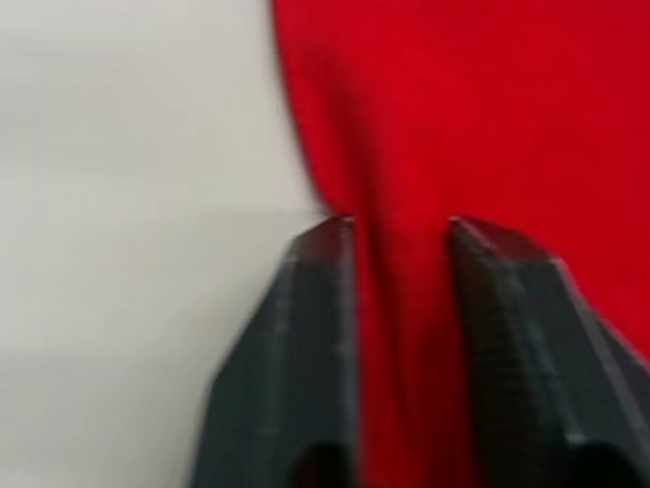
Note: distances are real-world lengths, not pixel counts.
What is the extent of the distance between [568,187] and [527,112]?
0.048ft

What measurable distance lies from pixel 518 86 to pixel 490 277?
0.050 metres

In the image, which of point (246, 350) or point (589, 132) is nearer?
point (246, 350)

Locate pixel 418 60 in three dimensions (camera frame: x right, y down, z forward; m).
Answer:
(0.016, -0.031, 0.108)

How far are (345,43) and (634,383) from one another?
0.223ft

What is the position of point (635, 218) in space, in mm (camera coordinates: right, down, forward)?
(49, -4, 101)

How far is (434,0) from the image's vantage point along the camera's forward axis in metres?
0.113

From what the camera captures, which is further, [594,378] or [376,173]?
[376,173]

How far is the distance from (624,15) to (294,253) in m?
0.082

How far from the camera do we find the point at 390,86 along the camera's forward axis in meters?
0.103

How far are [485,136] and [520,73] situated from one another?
16mm

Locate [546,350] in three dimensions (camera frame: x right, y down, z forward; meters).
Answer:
(0.022, 0.010, 0.064)

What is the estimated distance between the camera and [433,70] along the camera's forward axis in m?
0.108

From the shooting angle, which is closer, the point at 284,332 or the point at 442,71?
the point at 284,332

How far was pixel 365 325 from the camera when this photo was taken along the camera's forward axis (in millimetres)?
88

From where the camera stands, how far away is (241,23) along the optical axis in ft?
0.375

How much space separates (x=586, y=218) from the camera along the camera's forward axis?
0.100 metres

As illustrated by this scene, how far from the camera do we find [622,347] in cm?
6.6

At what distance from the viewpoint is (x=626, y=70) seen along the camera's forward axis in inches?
4.40

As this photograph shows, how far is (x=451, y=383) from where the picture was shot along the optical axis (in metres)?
0.085

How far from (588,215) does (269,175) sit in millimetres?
51
